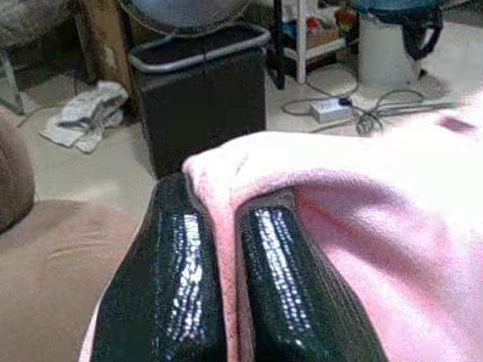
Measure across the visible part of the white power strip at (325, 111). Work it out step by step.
Physical size: about 12.2 cm
Edges: (312, 114), (349, 107)
Apparent size = sqrt((349 - 312)^2 + (114 - 107)^2) = 38 px
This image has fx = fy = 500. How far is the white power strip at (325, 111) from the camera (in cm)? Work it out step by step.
Depth = focal length * physical size / apparent size = 500 * 12.2 / 38 = 160.5 cm
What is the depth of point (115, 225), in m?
0.76
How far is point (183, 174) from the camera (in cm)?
8.8
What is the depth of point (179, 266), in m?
0.07
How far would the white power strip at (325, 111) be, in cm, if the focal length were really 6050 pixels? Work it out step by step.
Depth = focal length * physical size / apparent size = 6050 * 12.2 / 38 = 1942.4 cm
